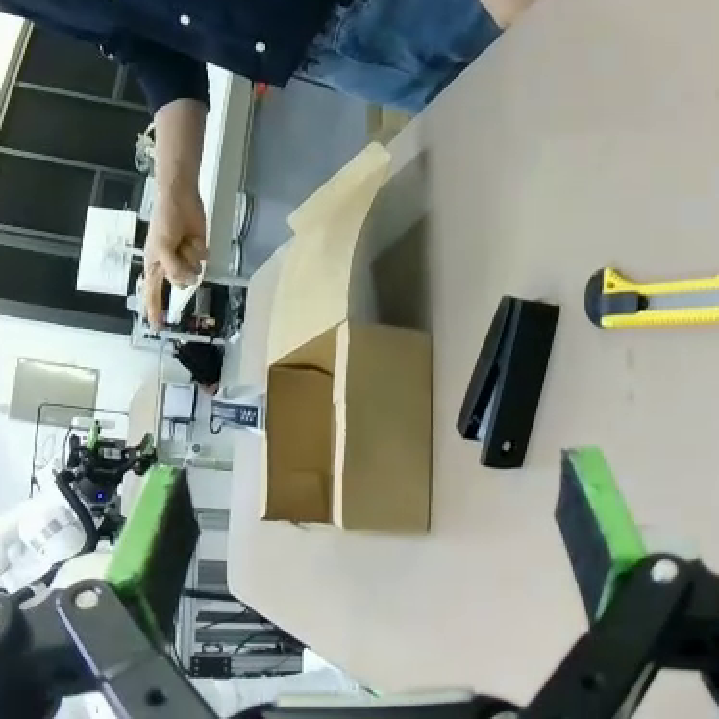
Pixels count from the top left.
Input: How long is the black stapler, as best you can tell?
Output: I'd put the black stapler at 12.0cm.
